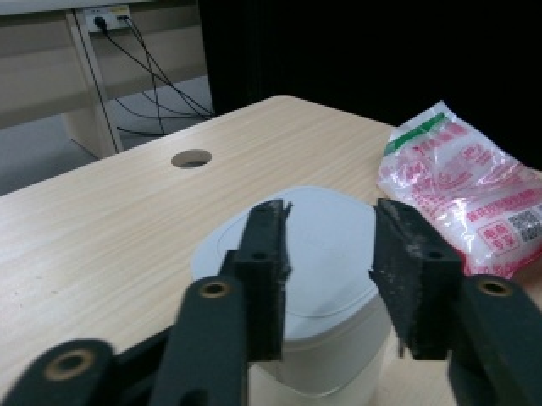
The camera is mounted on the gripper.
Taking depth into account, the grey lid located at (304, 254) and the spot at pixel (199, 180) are 30 cm apart.
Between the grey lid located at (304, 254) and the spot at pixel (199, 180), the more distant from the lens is the spot at pixel (199, 180).
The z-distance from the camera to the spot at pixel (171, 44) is 164 cm.
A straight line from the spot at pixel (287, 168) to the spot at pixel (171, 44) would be 142 cm long.
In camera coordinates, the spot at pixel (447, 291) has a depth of 7 cm.
